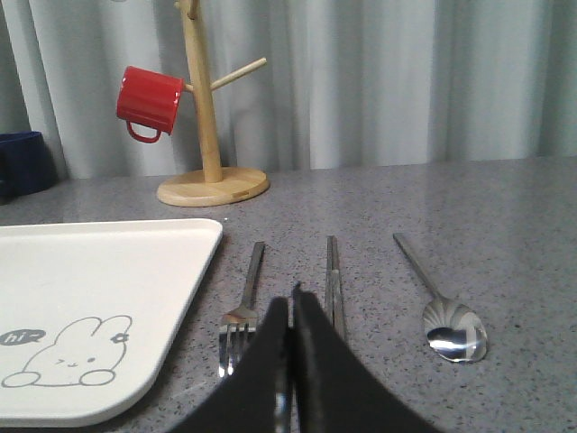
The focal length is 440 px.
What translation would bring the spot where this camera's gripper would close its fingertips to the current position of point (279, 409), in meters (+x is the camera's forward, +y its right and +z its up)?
(-0.048, -0.004, 0.001)

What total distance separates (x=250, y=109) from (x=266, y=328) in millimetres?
589

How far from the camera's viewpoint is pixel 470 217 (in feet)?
1.506

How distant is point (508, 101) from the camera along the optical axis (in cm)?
63.4

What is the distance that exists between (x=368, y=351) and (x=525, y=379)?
0.085 metres

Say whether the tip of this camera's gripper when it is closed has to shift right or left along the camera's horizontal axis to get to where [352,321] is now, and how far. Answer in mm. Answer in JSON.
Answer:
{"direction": "right", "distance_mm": 42}

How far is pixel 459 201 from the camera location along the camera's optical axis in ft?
1.663

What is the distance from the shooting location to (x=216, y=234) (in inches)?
17.31

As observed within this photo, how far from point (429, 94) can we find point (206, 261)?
0.429m

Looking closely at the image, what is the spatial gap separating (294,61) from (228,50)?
0.313ft

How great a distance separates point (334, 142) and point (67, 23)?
42.0cm

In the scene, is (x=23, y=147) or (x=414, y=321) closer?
(x=414, y=321)

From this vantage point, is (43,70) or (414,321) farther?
(43,70)

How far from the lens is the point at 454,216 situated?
0.467 meters

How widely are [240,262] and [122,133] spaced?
1.356 ft

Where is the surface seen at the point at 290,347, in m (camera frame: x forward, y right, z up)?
(0.089, 0.001, -0.028)

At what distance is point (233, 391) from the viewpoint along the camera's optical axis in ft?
0.238

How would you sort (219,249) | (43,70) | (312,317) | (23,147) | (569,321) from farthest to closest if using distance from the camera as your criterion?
(43,70) > (23,147) > (219,249) > (569,321) > (312,317)

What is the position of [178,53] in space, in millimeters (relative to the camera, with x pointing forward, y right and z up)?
(646, -154, 220)

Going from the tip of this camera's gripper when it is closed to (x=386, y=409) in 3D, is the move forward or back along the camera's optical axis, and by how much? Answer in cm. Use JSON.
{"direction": "back", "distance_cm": 5.1}

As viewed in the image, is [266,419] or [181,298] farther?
[181,298]

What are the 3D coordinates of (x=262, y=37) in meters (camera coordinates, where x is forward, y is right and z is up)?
(0.629, -0.032, 0.238)

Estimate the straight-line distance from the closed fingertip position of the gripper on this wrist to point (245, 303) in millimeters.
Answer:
217

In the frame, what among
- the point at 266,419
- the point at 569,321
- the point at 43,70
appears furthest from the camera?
the point at 43,70

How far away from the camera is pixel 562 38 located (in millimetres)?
609

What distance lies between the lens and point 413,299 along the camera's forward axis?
0.322 m

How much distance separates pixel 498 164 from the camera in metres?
0.637
